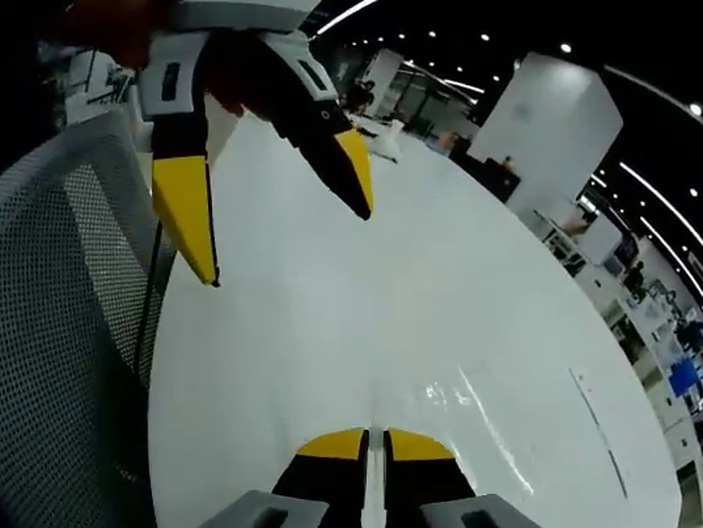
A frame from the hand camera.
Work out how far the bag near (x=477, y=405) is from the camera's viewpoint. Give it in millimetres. approx. 240 millimetres
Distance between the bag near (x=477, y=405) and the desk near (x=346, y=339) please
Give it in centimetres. approx. 15.6 centimetres
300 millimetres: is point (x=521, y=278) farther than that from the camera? yep
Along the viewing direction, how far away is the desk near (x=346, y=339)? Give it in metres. approx. 0.250 metres
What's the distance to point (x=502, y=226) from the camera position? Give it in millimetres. approx. 852 millimetres
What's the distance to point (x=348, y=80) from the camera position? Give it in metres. approx. 4.951 metres
